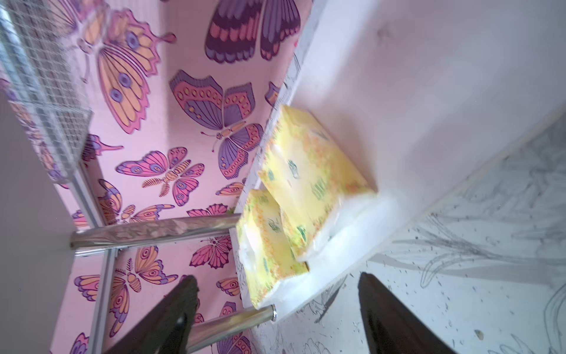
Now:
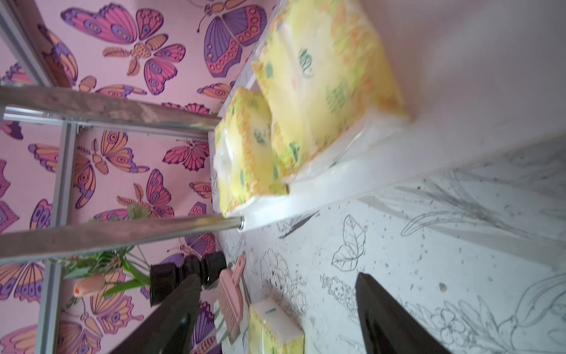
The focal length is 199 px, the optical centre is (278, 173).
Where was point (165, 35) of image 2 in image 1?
[189, 160]
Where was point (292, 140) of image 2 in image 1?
[298, 224]
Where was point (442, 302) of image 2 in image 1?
[486, 352]
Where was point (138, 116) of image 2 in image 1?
[173, 230]
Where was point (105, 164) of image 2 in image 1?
[138, 281]
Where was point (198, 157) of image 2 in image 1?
[222, 253]
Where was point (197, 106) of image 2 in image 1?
[217, 206]
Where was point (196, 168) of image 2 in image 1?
[221, 265]
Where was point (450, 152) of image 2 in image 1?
[408, 210]
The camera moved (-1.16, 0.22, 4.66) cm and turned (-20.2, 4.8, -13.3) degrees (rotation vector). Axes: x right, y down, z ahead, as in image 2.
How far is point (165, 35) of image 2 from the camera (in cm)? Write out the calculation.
Match in image 1: (189, 160)
Lens distortion: small, but non-square pixels can throw off triangulation
Depth by eye ≈ 42.7 cm
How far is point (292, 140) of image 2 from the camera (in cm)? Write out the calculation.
Match in image 1: (298, 224)
Lens distortion: small
With the camera's turn undone = (298, 224) rotated by (20.2, -4.8, 13.3) degrees = (277, 154)
Disparity in x = 277 - 292 = -15 px
Pixels from centre = 277 - 278 = -1 px
Depth = (focal length × move right - pixels from centre × move ahead) / disparity = (199 × (-1.16) - (-1) × 4.66) / (-15) = (-230.84 - (-4.66)) / (-15) = -226.18 / (-15) = 15.1 cm
